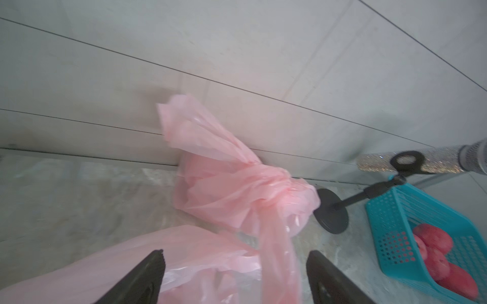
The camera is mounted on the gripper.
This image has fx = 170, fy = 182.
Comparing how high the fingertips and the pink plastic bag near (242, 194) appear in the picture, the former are lower.
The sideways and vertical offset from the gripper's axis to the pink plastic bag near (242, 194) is 1cm right and 4cm down.
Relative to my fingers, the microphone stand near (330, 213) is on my right.
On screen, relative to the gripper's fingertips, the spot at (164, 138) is higher.
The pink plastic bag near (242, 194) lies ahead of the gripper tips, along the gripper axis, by 10cm.
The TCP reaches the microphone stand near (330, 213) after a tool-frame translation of 24cm right, 23cm down and 26cm forward.
